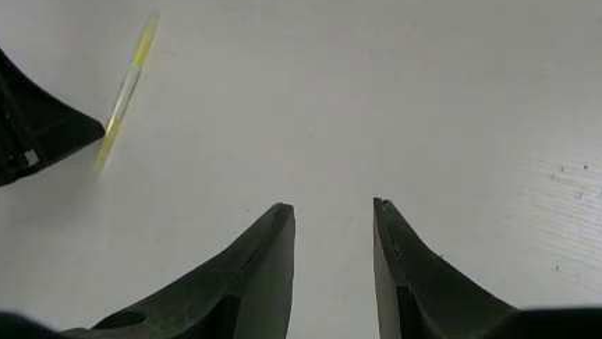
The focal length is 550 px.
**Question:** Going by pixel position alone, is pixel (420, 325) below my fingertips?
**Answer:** yes

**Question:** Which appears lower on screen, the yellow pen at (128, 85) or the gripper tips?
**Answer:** the gripper tips

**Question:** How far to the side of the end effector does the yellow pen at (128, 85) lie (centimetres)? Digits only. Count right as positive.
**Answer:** -18.1

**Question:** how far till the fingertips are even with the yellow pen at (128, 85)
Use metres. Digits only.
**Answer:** 0.251

